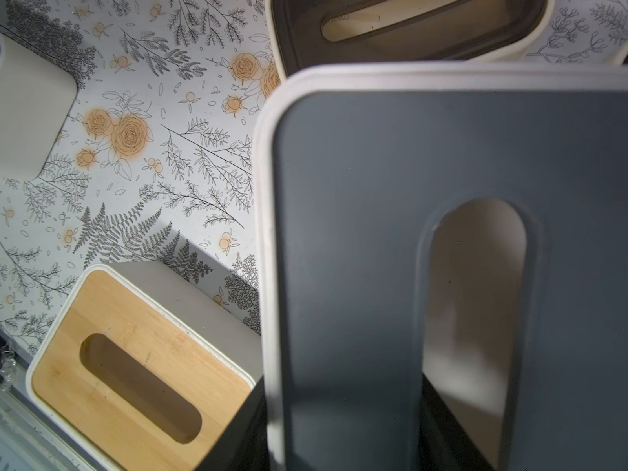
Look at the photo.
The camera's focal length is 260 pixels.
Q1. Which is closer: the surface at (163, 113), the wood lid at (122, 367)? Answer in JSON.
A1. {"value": "wood lid at (122, 367)"}

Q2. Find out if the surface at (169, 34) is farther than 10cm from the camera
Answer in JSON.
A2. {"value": true}

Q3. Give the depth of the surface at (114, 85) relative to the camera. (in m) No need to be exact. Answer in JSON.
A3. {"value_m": 0.31}

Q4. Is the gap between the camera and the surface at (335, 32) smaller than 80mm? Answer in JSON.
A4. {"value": false}

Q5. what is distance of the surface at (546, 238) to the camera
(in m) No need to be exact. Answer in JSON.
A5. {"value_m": 0.06}

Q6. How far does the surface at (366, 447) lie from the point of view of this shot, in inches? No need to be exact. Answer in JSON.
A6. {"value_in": 3}

